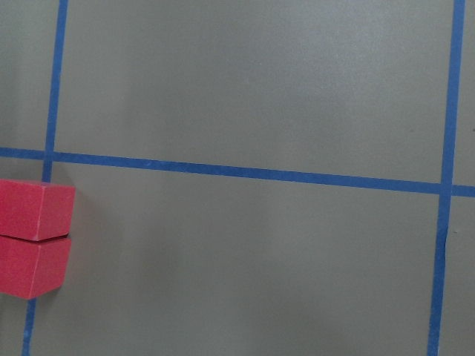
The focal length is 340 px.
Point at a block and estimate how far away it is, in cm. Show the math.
Position in the image: (35, 208)
Endpoints: (32, 240), (37, 182)
Span in the image = √((37 - 32)² + (240 - 182)²) = 58 px
Physical span ≈ 5.3 cm
Distance = focal length · physical span / span in the image = 340 · 5.3 / 58 = 31.1 cm
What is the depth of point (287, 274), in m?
0.330
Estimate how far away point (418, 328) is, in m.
0.316
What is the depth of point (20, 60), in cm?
36.7
